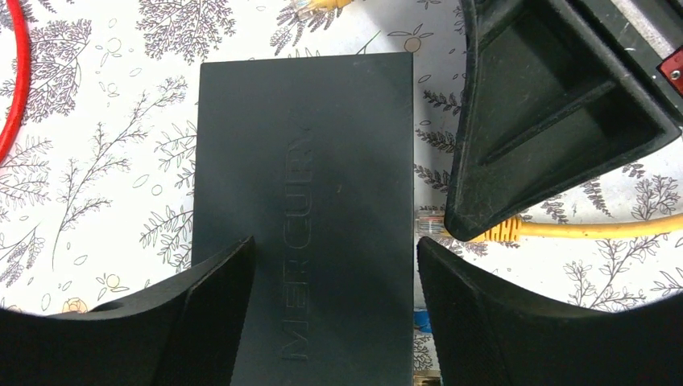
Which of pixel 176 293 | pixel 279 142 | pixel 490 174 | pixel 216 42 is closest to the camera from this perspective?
pixel 176 293

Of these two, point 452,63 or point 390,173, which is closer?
point 390,173

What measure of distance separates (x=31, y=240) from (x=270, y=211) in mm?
154

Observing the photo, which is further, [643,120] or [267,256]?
[267,256]

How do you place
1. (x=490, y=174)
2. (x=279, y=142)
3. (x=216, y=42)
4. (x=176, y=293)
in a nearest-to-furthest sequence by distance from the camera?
(x=176, y=293), (x=490, y=174), (x=279, y=142), (x=216, y=42)

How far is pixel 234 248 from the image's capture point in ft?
0.417

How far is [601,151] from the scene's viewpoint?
4.48 inches

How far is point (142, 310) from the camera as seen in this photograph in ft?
0.228

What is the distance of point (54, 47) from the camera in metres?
0.205

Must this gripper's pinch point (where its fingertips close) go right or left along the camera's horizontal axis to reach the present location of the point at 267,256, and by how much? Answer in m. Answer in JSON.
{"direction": "left", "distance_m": 0.031}

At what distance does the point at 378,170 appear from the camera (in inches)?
5.77

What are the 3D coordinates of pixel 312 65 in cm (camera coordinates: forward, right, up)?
(15.4, -1.4, 5.9)

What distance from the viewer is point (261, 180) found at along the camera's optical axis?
0.154 meters

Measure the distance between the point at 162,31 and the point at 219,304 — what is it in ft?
0.557

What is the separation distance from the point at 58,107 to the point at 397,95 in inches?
7.78

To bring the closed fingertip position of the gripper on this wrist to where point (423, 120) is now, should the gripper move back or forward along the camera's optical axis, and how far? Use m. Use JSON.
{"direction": "forward", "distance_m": 0.023}

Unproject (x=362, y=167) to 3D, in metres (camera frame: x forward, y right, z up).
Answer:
(0.148, 0.008, 0.012)

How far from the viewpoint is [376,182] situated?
0.146 meters

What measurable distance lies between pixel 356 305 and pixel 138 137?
0.496 feet

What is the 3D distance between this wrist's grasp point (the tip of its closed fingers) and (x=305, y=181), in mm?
29

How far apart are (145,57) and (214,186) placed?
0.329 feet

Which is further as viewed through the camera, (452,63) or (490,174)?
(452,63)

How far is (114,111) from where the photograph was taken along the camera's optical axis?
19.6 cm

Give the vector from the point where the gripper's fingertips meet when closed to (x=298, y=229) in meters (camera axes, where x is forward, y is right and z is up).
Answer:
(0.001, -0.017, 0.005)

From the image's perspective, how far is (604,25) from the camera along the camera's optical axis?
0.094 metres

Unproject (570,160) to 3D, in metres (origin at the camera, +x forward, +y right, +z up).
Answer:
(0.120, 0.080, 0.013)

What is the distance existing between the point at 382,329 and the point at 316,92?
10.5cm
